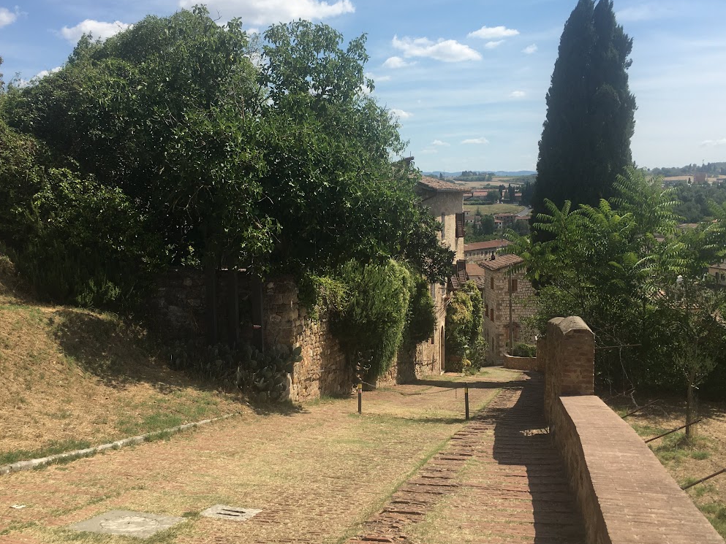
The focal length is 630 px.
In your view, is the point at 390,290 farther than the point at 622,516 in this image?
Yes

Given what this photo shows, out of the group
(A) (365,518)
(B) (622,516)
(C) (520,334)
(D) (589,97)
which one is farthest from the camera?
(C) (520,334)

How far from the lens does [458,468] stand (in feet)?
28.1

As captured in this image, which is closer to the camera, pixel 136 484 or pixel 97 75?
pixel 136 484

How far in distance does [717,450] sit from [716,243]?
6.94m

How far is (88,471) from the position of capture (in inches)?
318

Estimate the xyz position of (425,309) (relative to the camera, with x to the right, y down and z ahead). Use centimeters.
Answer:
(264, 158, 2676)

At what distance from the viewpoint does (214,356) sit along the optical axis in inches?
555

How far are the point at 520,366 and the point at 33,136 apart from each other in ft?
92.1

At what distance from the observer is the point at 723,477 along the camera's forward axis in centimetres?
837

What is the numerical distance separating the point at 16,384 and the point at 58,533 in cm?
458

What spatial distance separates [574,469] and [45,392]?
795 centimetres

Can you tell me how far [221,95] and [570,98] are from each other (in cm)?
2112

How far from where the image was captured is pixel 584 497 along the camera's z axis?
5.63 metres

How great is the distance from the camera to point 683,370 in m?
13.2

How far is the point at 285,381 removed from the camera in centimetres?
1459

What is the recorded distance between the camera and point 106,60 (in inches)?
668

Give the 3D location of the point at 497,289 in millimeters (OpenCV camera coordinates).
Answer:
(9622, 1253, 44917)

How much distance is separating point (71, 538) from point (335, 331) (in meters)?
12.4

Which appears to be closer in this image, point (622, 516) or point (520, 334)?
point (622, 516)

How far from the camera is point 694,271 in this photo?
14.9 metres

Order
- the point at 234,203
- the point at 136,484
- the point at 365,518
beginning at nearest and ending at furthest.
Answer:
the point at 365,518, the point at 136,484, the point at 234,203

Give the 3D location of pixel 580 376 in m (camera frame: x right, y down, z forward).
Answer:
(3.30, 1.59, 9.55)
